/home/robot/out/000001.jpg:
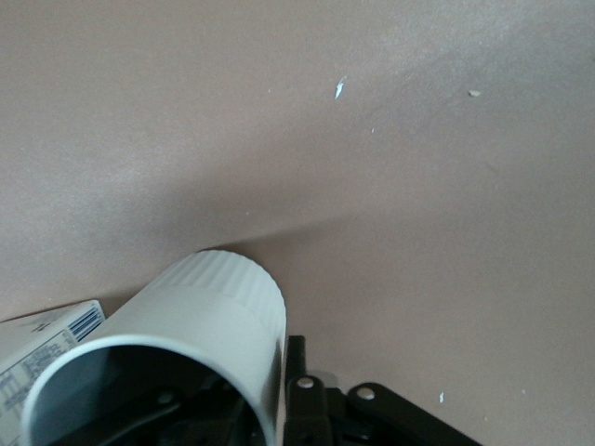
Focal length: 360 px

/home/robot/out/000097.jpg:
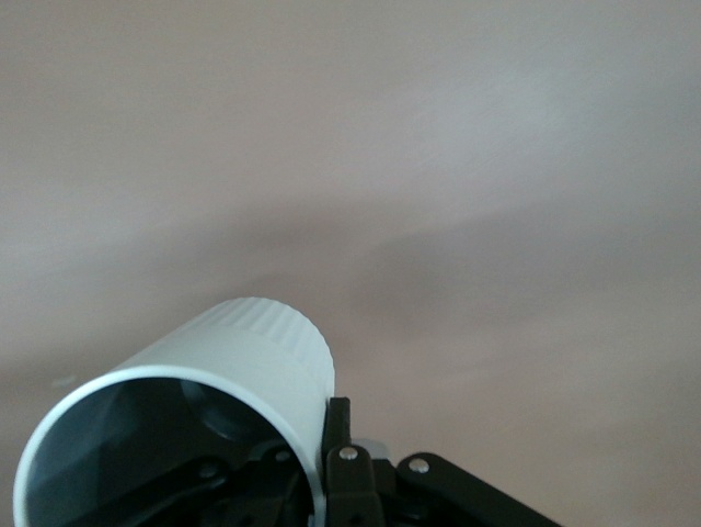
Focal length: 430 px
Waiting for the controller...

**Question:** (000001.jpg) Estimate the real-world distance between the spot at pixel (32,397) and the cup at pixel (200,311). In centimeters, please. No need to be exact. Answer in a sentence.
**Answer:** My estimate is 6 cm.

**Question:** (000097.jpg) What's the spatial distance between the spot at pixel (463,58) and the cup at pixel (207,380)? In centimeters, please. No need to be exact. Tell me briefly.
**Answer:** roughly 26 cm

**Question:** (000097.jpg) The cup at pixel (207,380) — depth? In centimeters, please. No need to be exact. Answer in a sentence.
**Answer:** The depth is 11 cm.

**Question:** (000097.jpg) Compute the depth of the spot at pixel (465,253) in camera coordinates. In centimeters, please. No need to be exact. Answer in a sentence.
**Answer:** It's about 30 cm away.

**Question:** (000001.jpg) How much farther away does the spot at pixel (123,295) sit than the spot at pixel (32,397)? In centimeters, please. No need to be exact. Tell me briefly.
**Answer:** Close to 9 cm.

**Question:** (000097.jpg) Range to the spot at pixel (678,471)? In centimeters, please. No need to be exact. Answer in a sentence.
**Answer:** It's about 33 cm away.

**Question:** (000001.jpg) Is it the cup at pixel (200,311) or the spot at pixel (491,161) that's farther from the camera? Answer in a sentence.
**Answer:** The spot at pixel (491,161) is the more distant one.

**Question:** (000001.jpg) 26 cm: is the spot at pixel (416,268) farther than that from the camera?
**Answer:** no

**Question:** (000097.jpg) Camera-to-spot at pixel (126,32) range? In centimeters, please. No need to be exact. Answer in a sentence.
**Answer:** It's about 28 cm away.

